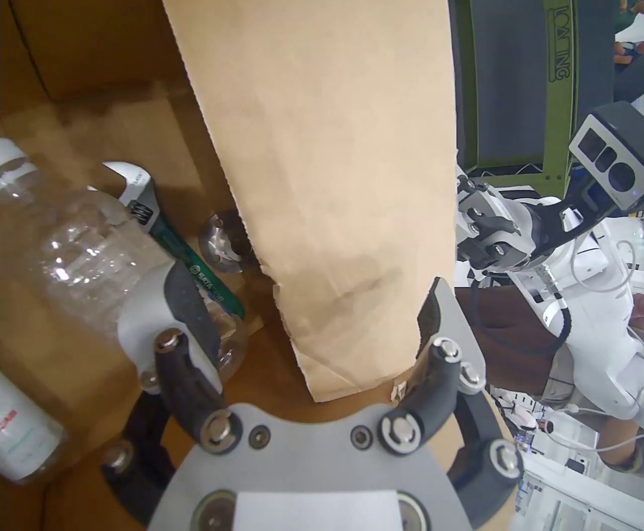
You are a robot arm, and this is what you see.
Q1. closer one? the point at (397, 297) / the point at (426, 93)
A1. The point at (426, 93)

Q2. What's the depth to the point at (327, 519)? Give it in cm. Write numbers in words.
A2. Five centimetres

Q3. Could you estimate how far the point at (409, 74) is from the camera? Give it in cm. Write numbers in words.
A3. Eleven centimetres

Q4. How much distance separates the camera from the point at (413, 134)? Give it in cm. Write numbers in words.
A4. Thirteen centimetres

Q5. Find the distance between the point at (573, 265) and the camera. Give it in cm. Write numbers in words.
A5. Twenty-three centimetres

